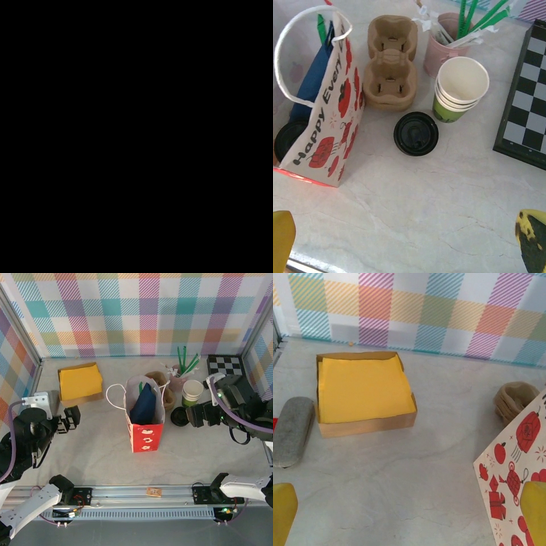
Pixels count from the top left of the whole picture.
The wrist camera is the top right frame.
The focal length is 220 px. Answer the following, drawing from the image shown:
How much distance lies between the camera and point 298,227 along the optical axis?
425 mm

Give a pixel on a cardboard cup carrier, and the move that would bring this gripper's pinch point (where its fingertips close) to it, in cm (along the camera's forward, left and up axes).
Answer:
[390, 63], offset (36.8, 3.6, 18.8)

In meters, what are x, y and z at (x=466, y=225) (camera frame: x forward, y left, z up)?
(0.451, -0.115, -0.178)

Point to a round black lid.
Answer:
[289,139]

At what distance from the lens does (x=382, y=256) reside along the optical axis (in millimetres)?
422

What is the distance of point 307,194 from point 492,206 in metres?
0.380

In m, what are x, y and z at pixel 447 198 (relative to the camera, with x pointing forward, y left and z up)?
(0.463, -0.078, -0.129)

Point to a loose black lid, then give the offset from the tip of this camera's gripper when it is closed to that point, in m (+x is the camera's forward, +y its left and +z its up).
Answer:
[415, 133], offset (0.380, -0.016, 0.042)

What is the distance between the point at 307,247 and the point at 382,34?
18.74 inches

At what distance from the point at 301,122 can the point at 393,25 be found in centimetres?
30.0

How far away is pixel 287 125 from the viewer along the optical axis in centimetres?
36.0

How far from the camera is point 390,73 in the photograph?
48.1 centimetres

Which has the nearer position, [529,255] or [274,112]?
[529,255]

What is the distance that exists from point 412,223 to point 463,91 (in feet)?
0.898

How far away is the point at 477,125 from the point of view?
0.517 metres

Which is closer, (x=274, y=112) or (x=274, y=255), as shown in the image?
(x=274, y=255)

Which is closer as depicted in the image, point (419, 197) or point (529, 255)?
point (529, 255)

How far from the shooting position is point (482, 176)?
1.583ft

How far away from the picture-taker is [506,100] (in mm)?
537

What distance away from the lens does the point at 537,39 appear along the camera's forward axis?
551mm
